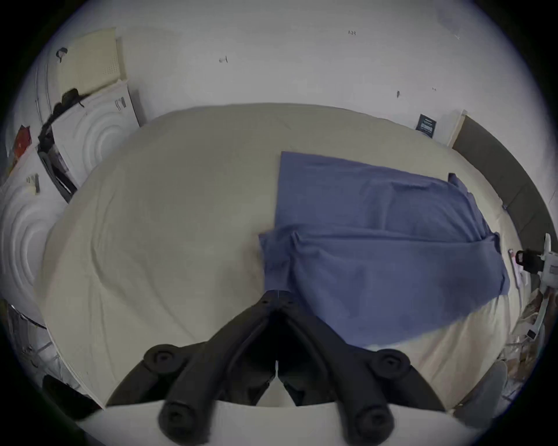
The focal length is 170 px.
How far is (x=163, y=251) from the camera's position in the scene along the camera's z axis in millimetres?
180

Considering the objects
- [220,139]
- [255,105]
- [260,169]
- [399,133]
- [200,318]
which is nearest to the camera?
[200,318]

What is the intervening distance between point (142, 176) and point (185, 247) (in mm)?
264

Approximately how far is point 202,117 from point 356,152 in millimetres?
596

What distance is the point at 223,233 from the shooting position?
7.82 inches

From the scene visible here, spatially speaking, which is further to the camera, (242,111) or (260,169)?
(242,111)

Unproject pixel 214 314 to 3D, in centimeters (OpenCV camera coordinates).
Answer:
(-6.5, 9.1, 14.1)

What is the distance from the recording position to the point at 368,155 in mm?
339

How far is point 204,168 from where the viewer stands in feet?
0.941

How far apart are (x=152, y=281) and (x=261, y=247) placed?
0.146m

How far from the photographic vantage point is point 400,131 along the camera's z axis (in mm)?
551

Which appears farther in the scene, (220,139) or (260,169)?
(220,139)

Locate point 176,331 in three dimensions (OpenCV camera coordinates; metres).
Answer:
(-0.106, 0.111, 0.125)

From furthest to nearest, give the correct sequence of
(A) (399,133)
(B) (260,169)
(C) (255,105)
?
(C) (255,105)
(A) (399,133)
(B) (260,169)

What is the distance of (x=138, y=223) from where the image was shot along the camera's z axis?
0.206 metres

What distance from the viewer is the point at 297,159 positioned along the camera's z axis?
28.9 cm

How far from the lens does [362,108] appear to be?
709mm

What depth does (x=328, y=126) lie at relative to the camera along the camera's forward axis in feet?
1.476

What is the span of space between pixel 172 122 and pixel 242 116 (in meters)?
0.352

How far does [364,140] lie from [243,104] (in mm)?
637

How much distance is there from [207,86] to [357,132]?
2.688 feet

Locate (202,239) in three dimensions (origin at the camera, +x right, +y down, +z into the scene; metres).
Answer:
(-0.098, 0.020, 0.193)

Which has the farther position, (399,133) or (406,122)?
(406,122)
